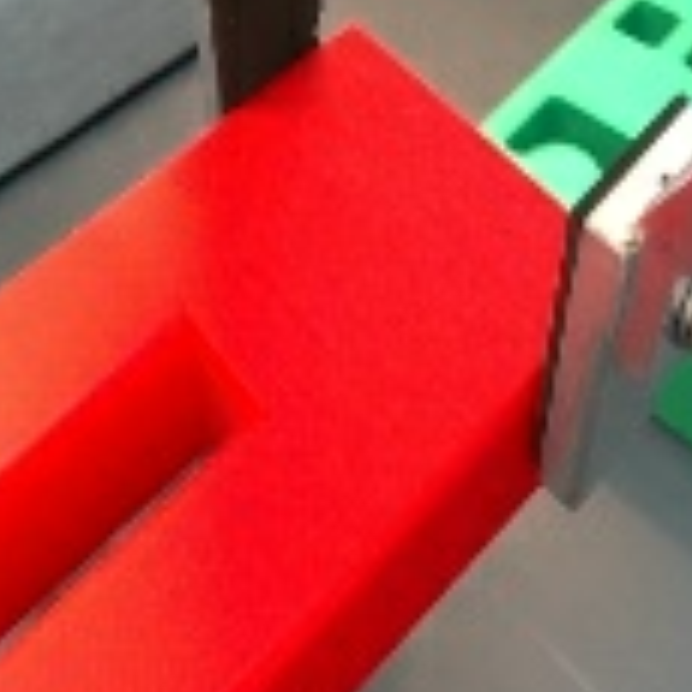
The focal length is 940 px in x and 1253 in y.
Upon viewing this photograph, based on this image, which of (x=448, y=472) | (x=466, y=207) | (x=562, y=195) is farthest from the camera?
(x=562, y=195)

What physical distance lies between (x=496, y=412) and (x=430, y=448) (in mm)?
11

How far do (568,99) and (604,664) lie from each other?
0.646 feet

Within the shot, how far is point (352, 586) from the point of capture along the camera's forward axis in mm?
121

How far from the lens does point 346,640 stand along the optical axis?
0.408ft

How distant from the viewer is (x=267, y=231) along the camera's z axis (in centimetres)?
15.1

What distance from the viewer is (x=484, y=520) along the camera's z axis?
0.141 m

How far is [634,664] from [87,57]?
0.381 m

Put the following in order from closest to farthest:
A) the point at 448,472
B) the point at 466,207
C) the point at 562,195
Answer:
the point at 448,472 → the point at 466,207 → the point at 562,195

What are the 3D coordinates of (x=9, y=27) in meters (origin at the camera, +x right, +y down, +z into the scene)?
(-0.181, -0.128, 0.520)

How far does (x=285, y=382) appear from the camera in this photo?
0.136m

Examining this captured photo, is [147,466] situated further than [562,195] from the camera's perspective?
No

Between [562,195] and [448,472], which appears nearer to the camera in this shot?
[448,472]

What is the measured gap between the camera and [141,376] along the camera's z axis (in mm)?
142

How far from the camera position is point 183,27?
1.836 feet

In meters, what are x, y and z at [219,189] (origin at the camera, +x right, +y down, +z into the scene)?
(-0.021, -0.019, 0.156)

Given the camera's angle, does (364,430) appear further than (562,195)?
No

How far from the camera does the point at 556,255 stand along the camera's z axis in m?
0.147

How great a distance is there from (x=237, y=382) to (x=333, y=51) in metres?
0.058

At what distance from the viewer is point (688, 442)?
383 millimetres

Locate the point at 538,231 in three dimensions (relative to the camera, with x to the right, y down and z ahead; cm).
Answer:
(3.1, -1.3, 14.9)

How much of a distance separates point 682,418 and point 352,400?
28.0 cm

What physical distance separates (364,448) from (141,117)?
439mm
